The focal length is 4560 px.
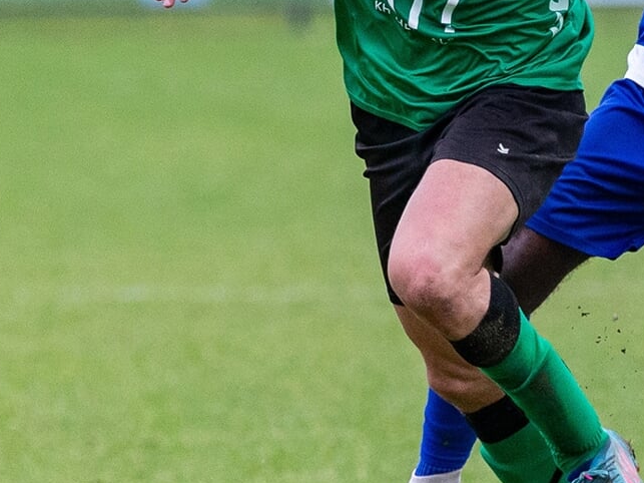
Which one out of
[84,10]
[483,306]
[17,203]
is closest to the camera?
[483,306]

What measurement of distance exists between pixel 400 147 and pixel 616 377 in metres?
7.33

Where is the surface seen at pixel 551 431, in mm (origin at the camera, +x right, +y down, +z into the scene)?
(498, 413, 9904)

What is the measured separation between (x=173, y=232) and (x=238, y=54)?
666 inches

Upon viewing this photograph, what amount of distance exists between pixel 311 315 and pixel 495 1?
10.2 m

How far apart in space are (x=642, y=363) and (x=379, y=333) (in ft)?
5.90

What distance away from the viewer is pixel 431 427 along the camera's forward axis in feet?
36.5

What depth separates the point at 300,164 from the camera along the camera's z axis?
28.6 meters

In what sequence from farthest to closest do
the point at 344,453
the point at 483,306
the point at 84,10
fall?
1. the point at 84,10
2. the point at 344,453
3. the point at 483,306

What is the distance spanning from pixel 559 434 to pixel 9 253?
13.3 m

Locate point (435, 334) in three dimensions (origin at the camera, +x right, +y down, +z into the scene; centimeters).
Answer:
(25, 20, 988)

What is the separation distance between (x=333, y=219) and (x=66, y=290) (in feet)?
13.2

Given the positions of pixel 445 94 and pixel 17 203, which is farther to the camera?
pixel 17 203

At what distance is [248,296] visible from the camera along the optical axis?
20903mm

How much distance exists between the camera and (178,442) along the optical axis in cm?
1552

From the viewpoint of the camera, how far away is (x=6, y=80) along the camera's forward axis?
121 feet

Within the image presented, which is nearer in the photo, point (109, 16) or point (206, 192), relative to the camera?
point (206, 192)

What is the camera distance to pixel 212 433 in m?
15.8

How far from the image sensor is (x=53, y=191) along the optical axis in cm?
2676

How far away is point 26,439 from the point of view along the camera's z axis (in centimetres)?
1563

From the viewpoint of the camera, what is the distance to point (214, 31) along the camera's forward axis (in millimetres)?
45433

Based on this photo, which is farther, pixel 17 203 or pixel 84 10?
pixel 84 10

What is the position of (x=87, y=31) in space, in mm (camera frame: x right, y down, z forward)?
(-2310, -2070, 45003)
